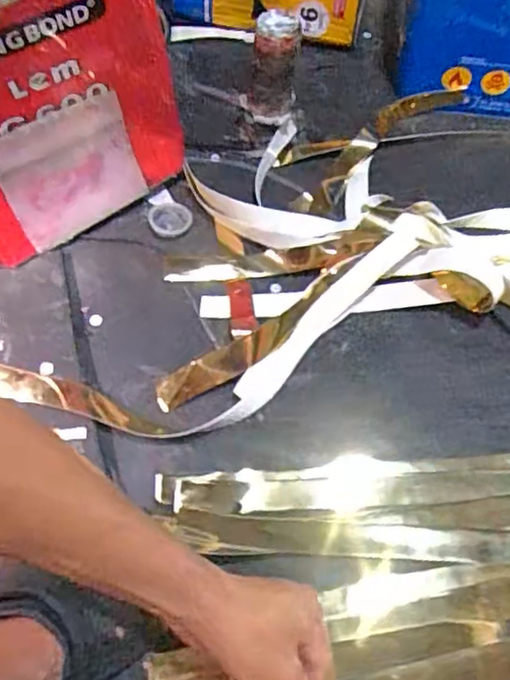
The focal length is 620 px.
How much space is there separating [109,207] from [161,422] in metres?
0.24

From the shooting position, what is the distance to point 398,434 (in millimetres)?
603

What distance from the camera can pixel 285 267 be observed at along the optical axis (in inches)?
25.93

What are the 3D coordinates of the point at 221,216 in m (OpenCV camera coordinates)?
(-0.036, -0.135, 0.668)

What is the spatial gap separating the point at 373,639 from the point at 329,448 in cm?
15.3

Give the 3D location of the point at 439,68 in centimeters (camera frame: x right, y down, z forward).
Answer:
(23.0, -33.9, 72.3)

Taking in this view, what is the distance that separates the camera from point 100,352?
2.072 feet

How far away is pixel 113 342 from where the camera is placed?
2.085 feet

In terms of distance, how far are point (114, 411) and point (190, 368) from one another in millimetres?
79

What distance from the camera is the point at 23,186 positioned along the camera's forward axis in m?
0.61

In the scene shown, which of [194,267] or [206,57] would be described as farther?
[206,57]

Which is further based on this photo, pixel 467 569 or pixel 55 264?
pixel 55 264

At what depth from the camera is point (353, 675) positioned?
1.664 feet

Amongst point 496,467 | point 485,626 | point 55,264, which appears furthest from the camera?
point 55,264

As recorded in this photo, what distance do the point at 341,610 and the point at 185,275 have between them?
0.34 m

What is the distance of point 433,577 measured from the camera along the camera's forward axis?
0.54 metres

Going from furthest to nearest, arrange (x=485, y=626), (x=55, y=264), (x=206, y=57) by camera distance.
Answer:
(x=206, y=57) → (x=55, y=264) → (x=485, y=626)

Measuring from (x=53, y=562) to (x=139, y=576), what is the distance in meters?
0.05

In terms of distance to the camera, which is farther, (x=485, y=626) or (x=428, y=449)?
(x=428, y=449)

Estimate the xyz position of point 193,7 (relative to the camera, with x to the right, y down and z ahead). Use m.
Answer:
(-0.089, -0.473, 0.834)

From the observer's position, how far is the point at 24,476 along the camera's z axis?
0.37 metres

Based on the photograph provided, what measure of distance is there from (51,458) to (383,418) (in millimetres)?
331

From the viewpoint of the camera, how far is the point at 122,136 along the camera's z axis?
623 millimetres
